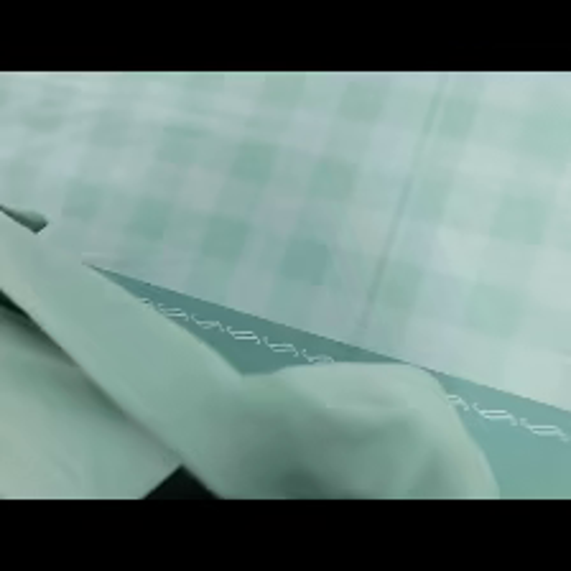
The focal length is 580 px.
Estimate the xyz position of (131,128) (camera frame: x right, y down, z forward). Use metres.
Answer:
(-0.111, -0.179, 0.554)

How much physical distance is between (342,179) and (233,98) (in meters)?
0.129

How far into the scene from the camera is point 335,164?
20.07 inches

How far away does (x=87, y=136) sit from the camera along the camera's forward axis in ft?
1.859

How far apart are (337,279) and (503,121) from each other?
0.602 feet

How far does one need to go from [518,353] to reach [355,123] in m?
0.235

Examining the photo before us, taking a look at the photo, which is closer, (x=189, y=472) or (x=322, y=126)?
(x=189, y=472)

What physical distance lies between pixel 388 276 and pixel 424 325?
49 millimetres

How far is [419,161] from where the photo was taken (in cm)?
49.3

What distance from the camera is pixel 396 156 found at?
499mm

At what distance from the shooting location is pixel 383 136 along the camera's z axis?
50.5cm

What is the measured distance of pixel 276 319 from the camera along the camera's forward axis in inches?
19.68

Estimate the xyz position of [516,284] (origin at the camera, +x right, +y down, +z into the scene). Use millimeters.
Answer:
(208, -26, 454)

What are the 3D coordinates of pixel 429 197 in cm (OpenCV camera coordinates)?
(15.1, -10.0, 48.6)

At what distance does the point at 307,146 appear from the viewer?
517 millimetres

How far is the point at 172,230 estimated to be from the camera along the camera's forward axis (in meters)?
0.540

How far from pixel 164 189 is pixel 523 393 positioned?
35.1cm

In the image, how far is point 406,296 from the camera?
0.475m

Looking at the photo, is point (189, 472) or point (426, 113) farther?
point (426, 113)

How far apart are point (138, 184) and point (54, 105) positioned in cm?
14.0
